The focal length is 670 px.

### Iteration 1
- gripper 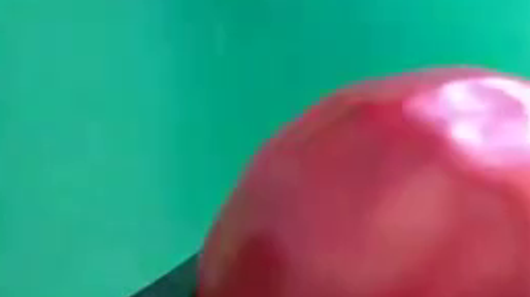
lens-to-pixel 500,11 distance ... 344 mm
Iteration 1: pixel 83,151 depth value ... 318 mm

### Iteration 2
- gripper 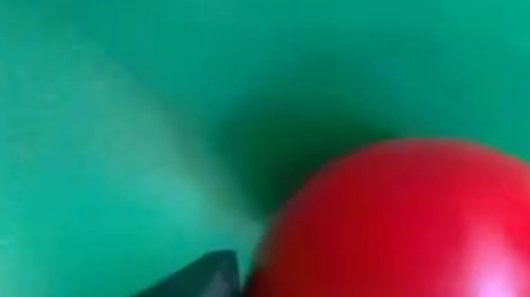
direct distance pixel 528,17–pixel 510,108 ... 22 mm
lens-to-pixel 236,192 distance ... 136 mm
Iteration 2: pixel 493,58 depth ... 120 mm
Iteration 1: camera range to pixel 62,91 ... 338 mm
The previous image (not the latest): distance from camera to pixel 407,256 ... 70 mm
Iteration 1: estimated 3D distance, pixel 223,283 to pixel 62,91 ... 274 mm
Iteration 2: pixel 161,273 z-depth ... 150 mm
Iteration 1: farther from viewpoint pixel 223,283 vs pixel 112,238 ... pixel 112,238
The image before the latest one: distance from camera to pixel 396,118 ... 79 mm
